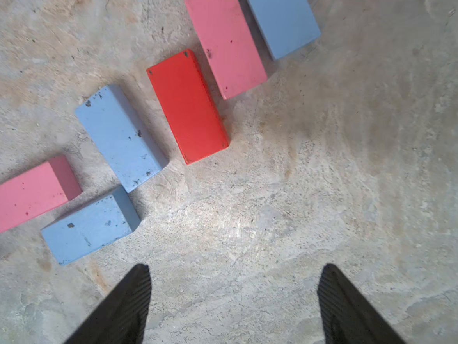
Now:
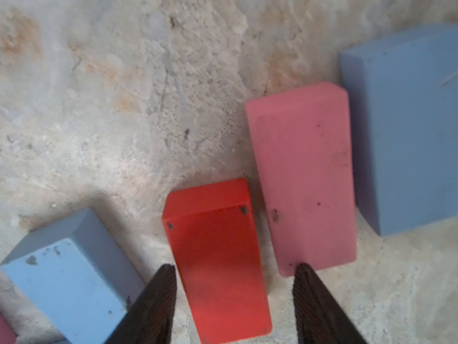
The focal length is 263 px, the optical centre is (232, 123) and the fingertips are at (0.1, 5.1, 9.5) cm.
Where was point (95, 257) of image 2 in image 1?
[120, 100]
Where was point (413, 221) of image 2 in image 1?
[293, 44]
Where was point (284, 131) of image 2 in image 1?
[202, 2]
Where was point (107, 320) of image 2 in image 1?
[128, 145]
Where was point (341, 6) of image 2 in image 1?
out of view
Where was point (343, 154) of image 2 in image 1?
[235, 8]
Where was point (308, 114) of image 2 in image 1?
out of view
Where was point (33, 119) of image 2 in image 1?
[89, 36]
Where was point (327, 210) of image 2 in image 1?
[237, 45]
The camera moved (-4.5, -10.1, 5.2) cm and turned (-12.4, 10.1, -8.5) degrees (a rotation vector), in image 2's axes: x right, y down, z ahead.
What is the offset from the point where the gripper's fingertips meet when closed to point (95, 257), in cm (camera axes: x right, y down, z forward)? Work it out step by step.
Match in image 1: (120, 100)
Lens distortion: small
Without the rotation = (120, 100) rotated by (12.4, -10.1, 8.5) degrees = (62, 12)
Parallax in y = 12 - 257 = -245 px
Pixels from centre = 12 - 123 = -111 px
Depth = (focal length * move down - pixels from centre * move ahead) / parallax = (263 * (-10.1) - (-111) * 5.2) / (-245) = (-2656.3 - (-577.2)) / (-245) = -2079.1 / (-245) = 8.5 cm
Right of the camera: about -4.4 cm
Down from the camera: about 4.0 cm
From the fingertips = (right, down, depth) - fingertips = (-4.4, 4.0, 8.5) - (0.1, 5.1, 9.5) = (-4.5, -1.1, -1.0) cm
Would the fingertips close on that exact spot? maybe
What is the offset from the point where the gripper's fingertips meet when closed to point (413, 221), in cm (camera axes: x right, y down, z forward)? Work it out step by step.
Match in image 1: (293, 44)
Lens distortion: small
Without the rotation = (293, 44) rotated by (12.4, -10.1, 8.5) degrees = (265, -12)
Parallax in y = -12 - 221 = -233 px
Pixels from centre = -12 - 123 = -135 px
Depth = (focal length * move down - pixels from centre * move ahead) / parallax = (263 * (-10.1) - (-135) * 5.2) / (-233) = (-2656.3 - (-702)) / (-233) = -1954.3 / (-233) = 8.4 cm
Right of the camera: about 5.8 cm
Down from the camera: about 2.9 cm
From the fingertips = (right, down, depth) - fingertips = (5.8, 2.9, 8.4) - (0.1, 5.1, 9.5) = (5.7, -2.2, -1.1) cm
Would the fingertips close on that exact spot? no
